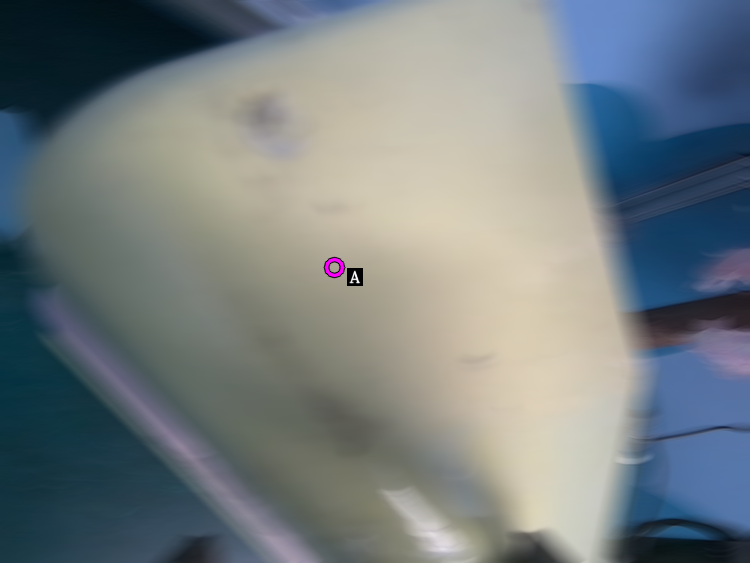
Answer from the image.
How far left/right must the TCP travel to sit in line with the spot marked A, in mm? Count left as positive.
+6
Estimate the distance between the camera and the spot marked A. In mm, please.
58
